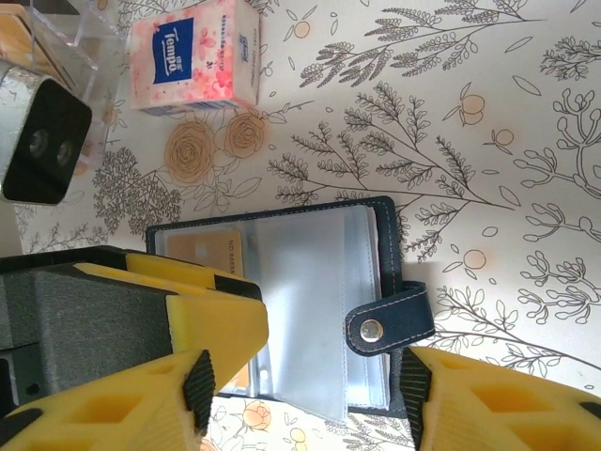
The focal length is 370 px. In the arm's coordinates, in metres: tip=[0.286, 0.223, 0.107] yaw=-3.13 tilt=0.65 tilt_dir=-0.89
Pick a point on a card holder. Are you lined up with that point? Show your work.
Card holder: at (324, 262)
Spot straight below the gripper: (376, 316)
Gap right in the image ≈ -0.027 m
Gap up in the image ≈ 0.022 m
Image right, in the arm's axes = (cos(yaw), sin(yaw)) = (cos(-3.13), sin(-3.13)) = (-1.000, -0.012)
Image up, in the arm's axes = (-sin(yaw), cos(yaw)) = (0.012, -1.000)
Move = gap right × image right + gap up × image up = -0.027 × (-1.000, -0.012) + 0.022 × (0.012, -1.000) = (0.027, -0.022) m
Target = tip + move = (0.286, 0.223) + (0.027, -0.022) = (0.313, 0.201) m
Distance to move = √(0.027² + (-0.022)²) = 0.035 m
Lined up (within 0.02 m)? 0.035 ≥ 0.02, so no
